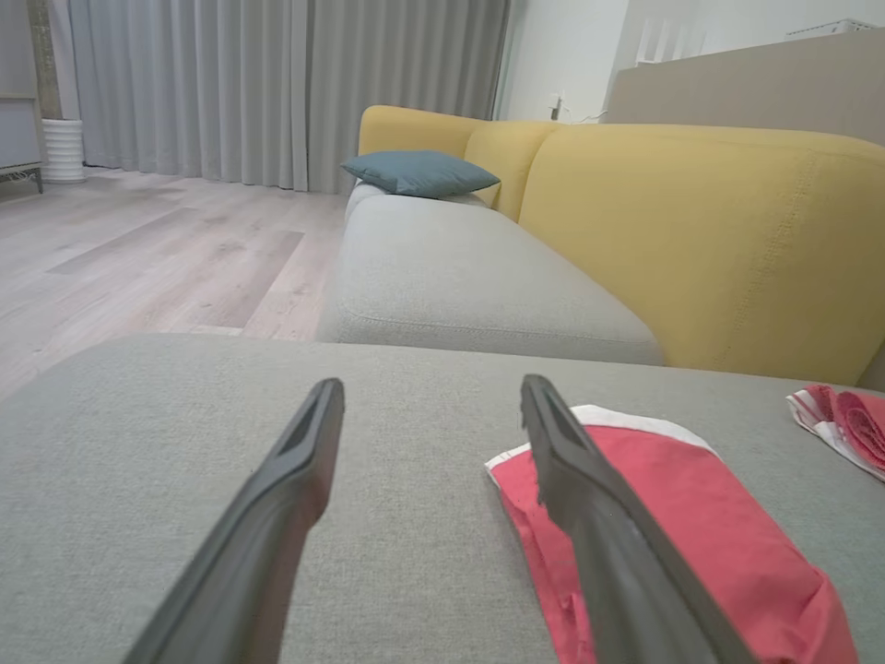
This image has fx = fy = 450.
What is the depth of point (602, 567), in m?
0.066
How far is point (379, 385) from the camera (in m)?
0.405
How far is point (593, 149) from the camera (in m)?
1.165
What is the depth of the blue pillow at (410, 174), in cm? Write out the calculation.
True size ≈ 58.0 cm
Edges: (348, 174), (491, 174)
Size in the image = 491 − 348 = 143 px
Distance = focal length × true size / size in the image = 450 × 58.0 / 143 = 182.5 cm
